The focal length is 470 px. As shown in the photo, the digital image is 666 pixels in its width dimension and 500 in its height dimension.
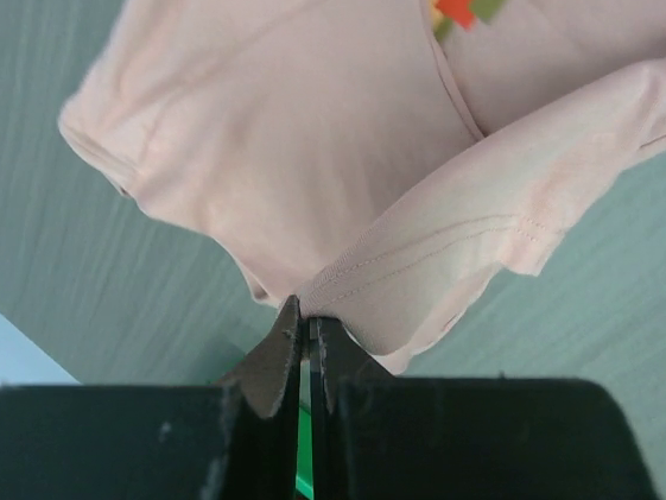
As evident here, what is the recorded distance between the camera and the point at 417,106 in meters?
0.248

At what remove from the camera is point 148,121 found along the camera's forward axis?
0.305 m

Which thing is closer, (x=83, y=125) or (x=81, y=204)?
(x=83, y=125)

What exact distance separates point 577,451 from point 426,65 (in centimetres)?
23.6

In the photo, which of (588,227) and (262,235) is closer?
(588,227)

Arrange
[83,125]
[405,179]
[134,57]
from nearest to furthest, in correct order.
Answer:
[405,179] < [134,57] < [83,125]

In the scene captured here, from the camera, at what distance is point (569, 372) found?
27.9 cm

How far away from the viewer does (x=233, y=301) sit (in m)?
0.355

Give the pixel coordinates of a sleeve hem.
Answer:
(414,273)

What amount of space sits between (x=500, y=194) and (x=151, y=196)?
9.02 inches

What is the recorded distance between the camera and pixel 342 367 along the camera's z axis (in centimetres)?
8.9

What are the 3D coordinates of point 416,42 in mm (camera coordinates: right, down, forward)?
(42, -105, 236)

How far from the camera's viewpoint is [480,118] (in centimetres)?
24.0

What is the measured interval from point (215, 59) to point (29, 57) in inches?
6.38

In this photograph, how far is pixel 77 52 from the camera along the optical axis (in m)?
0.314

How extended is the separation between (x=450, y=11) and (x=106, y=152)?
0.242 meters

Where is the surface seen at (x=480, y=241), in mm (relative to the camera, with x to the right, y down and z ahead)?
(60, -3, 193)

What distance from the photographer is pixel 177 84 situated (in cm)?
29.4
